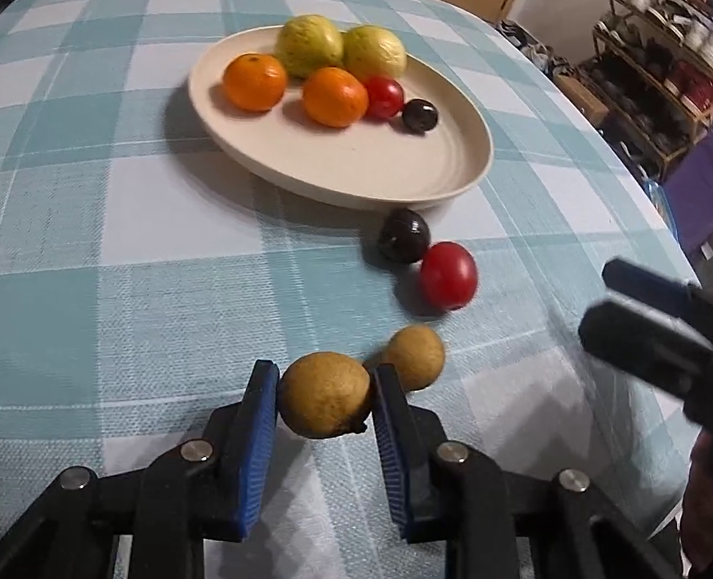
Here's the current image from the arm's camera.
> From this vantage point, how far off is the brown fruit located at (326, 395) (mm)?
110 mm
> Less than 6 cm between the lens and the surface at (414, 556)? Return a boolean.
false
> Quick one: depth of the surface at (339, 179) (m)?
0.220 m
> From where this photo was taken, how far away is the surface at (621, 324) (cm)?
10.3 cm
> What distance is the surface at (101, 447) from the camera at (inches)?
4.7 in
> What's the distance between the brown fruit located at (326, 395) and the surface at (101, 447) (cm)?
8.8 cm
